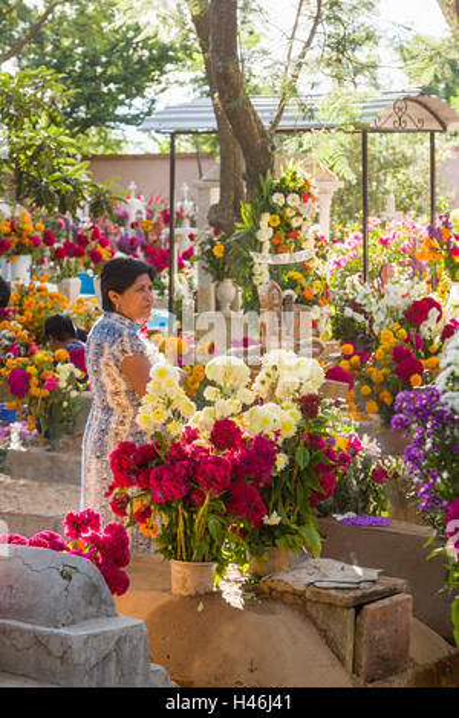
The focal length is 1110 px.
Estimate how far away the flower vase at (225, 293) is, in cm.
1082.8
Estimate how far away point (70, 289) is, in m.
11.781
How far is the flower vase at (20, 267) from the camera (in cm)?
1055.5
